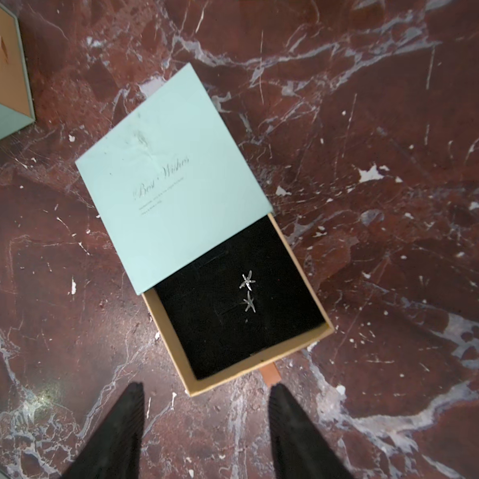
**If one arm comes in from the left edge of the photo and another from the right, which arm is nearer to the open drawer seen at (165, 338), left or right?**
left

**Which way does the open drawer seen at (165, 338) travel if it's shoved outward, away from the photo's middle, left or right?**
left

